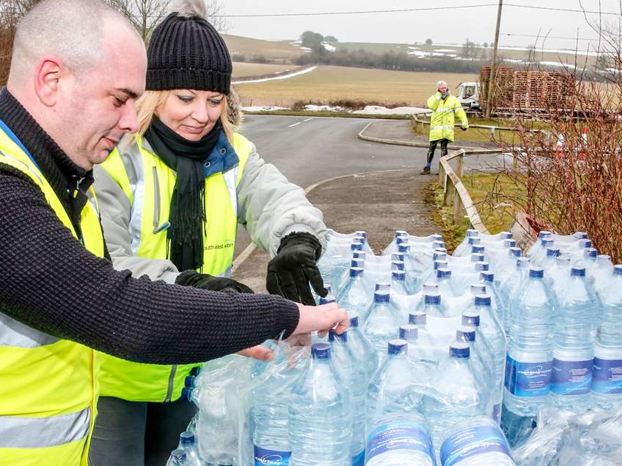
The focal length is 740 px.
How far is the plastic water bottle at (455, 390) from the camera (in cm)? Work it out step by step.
Edges: (458, 341), (438, 453)
True span ≈ 33.7 cm
Span in pixels = sqrt((458 - 438)^2 + (453 - 341)^2) = 114 px
Depth = focal length * true span / span in pixels = 740 * 33.7 / 114 = 218.8 cm
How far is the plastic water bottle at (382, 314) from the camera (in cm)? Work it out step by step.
Edges: (388, 286), (367, 339)
True span ≈ 19.7 cm
Span in pixels = sqrt((388 - 367)^2 + (339 - 286)^2) = 57 px
Depth = focal length * true span / span in pixels = 740 * 19.7 / 57 = 255.8 cm
